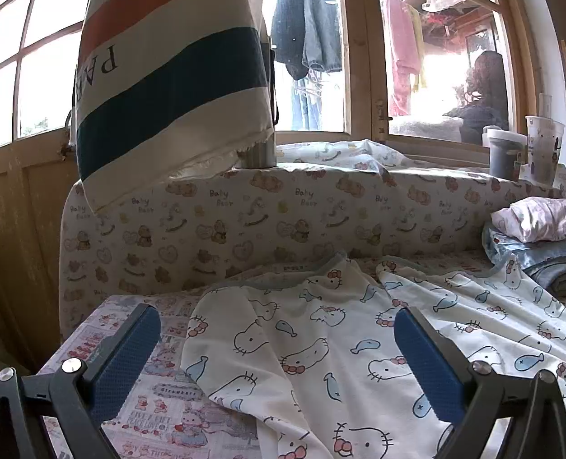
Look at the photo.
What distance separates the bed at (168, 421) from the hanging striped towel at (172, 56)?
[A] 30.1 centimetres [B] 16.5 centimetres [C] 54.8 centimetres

A

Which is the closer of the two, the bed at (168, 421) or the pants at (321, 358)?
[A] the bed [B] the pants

A

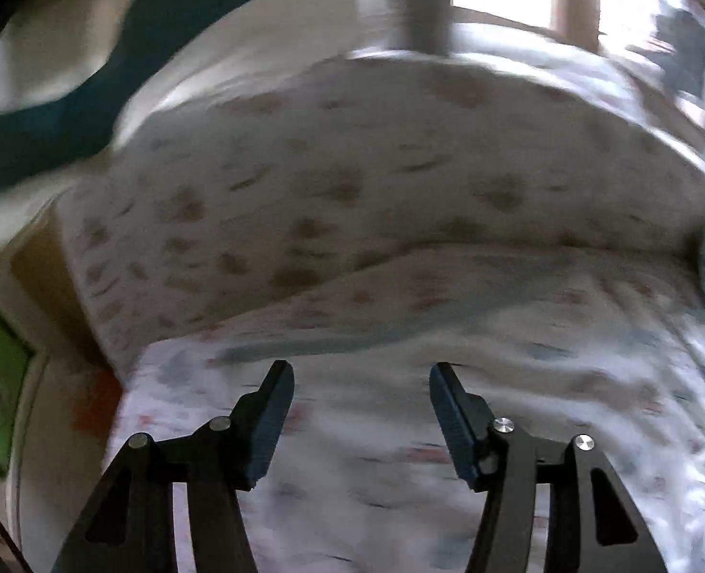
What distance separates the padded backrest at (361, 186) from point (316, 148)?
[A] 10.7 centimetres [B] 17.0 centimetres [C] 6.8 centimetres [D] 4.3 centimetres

D

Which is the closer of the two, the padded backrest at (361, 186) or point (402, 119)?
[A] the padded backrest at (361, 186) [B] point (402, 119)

B

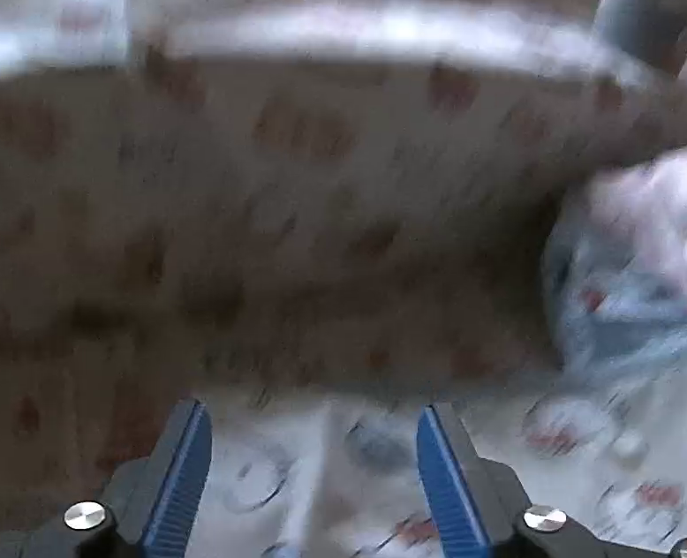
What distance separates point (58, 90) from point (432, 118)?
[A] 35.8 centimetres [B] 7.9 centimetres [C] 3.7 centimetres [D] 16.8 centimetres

D

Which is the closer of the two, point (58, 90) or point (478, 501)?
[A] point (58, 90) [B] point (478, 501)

B

